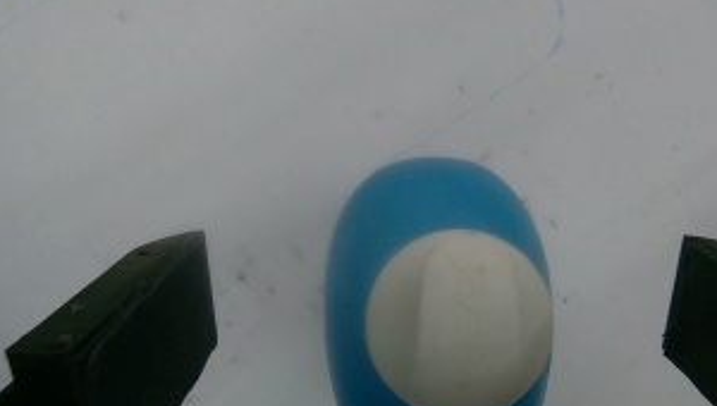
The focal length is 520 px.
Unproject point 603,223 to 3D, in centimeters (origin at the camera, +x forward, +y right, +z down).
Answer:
(27.4, 13.3, 1.1)

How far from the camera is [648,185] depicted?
27.4cm

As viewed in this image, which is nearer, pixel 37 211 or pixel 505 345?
pixel 505 345

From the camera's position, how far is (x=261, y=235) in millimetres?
278

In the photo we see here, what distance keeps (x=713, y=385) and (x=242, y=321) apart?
0.750 feet

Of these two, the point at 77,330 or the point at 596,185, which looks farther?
the point at 596,185

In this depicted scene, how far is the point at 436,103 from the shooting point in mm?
280

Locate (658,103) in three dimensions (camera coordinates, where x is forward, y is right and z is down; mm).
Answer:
(277, 165, -55)

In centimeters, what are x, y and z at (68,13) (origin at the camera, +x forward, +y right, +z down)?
(29.0, -15.6, -10.2)

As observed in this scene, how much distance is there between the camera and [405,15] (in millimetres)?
285

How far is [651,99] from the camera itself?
27.8cm

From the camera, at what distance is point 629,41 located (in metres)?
0.28

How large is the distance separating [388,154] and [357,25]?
0.07 meters

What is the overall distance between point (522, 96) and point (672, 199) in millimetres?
100

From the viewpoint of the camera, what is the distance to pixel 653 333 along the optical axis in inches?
10.57

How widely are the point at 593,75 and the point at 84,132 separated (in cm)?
27.7

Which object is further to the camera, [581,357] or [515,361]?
[581,357]

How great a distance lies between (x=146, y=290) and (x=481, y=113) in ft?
0.76

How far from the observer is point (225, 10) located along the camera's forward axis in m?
0.29

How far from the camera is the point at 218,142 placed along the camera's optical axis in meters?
0.28

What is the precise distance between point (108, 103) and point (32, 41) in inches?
2.12
